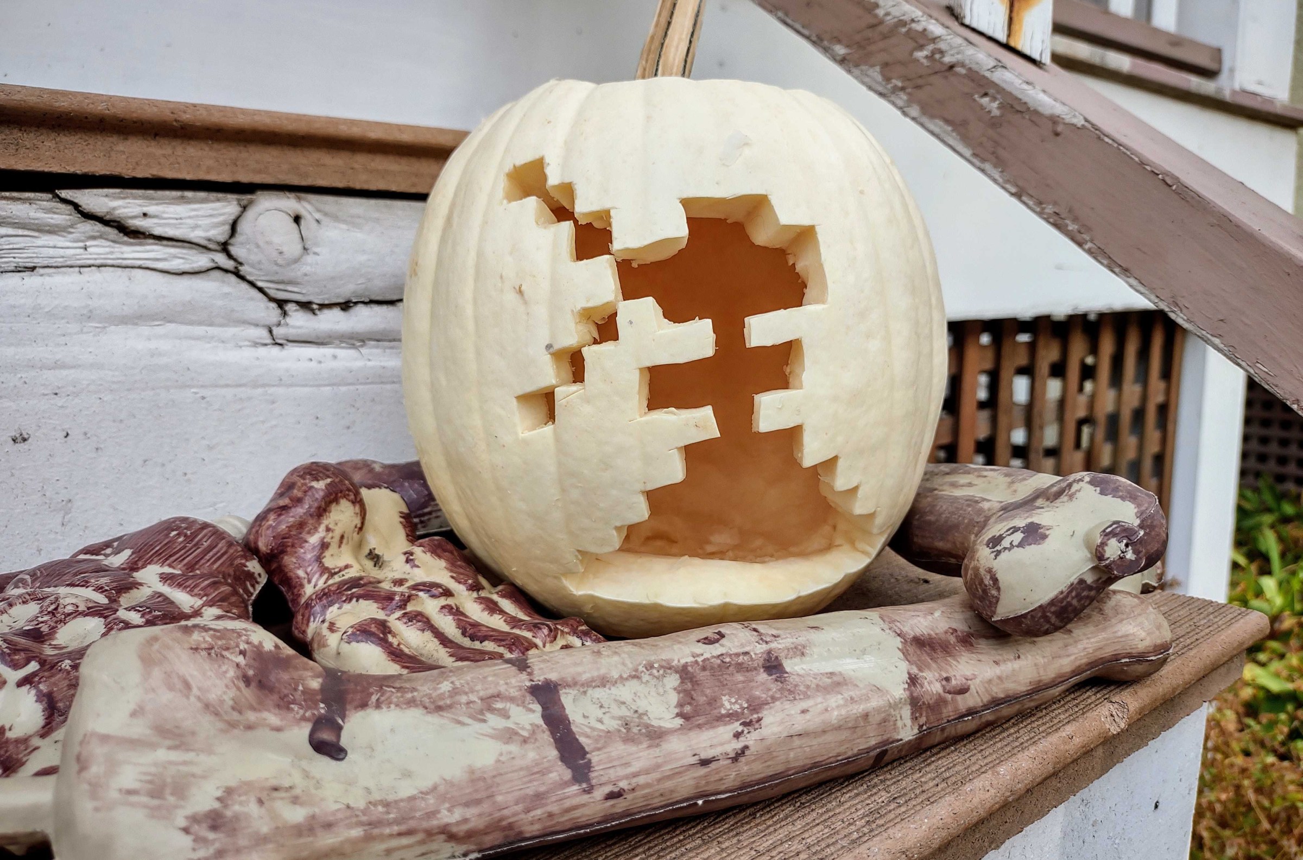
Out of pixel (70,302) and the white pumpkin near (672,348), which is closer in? the white pumpkin near (672,348)
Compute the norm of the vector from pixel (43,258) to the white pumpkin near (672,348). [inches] I'd say 17.0 inches.
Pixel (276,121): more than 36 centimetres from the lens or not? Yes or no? yes
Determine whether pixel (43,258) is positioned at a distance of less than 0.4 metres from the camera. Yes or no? no
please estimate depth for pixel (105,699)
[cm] The depth is 37.3 centimetres.
